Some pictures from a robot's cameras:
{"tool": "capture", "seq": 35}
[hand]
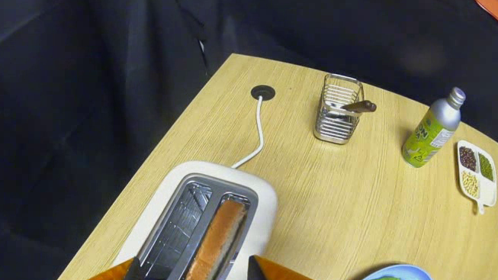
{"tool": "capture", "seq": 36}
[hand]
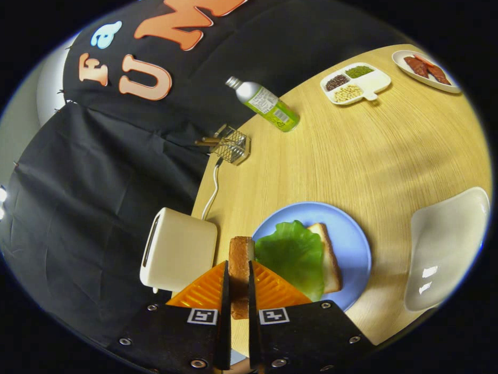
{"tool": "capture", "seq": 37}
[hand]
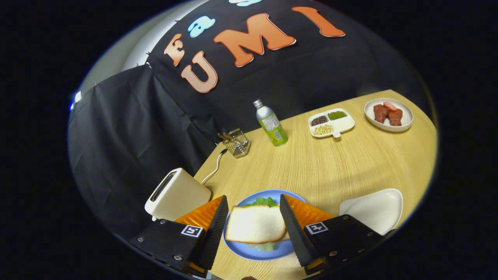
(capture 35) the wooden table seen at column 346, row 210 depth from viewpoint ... 14.9 inches
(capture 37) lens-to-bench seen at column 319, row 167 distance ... 11.2 inches
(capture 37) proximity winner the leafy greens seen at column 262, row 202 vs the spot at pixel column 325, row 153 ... The leafy greens seen at column 262, row 202
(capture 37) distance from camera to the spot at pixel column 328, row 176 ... 9.8 inches
